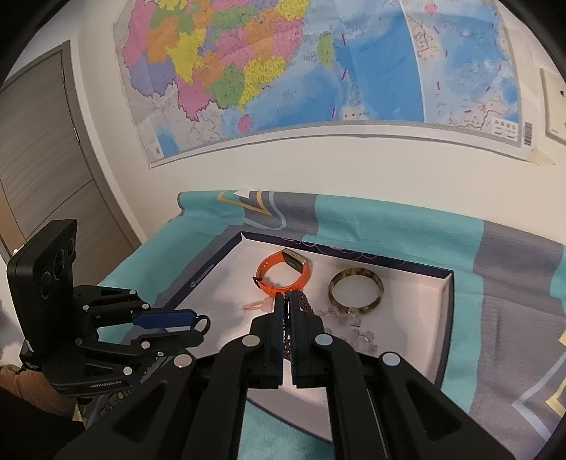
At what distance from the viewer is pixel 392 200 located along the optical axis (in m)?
0.270

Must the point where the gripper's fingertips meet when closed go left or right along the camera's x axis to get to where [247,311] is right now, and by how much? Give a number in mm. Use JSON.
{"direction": "left", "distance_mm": 44}

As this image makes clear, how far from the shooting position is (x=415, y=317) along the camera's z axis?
18.1 centimetres

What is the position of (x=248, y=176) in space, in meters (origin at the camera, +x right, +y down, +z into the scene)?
(-0.068, -0.132, 0.400)

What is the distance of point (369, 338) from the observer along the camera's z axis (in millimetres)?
181

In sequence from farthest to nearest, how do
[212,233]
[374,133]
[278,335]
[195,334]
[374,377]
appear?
[212,233] → [374,133] → [195,334] → [278,335] → [374,377]

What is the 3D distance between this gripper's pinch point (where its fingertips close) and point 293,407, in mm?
105

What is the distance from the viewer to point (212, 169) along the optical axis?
448 millimetres

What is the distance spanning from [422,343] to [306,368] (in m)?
0.160

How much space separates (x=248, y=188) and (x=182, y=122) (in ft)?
0.763

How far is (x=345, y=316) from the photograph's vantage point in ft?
0.675

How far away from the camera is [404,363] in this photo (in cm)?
6.0

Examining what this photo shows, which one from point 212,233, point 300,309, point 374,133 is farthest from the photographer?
point 212,233

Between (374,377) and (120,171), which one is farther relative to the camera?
(120,171)

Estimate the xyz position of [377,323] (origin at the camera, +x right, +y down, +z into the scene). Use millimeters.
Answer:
(92, 78, 190)

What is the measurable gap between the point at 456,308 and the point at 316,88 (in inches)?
12.17

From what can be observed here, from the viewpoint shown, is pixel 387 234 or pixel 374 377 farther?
pixel 387 234

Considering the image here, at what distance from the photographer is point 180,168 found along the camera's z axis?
520 mm

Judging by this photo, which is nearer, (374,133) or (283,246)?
(374,133)

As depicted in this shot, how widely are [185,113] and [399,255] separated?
493mm

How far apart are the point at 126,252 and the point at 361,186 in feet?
4.887

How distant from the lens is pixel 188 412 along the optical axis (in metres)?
0.048

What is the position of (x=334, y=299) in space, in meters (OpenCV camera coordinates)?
(0.053, 0.057, 0.217)

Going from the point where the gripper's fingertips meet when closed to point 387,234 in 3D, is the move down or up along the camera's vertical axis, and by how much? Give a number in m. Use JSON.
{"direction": "up", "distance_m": 0.051}

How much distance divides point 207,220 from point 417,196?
1.385 feet

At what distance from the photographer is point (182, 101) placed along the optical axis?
0.356m

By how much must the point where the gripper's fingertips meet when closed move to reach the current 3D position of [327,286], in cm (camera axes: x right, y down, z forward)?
(4.9, 1.2, 11.5)
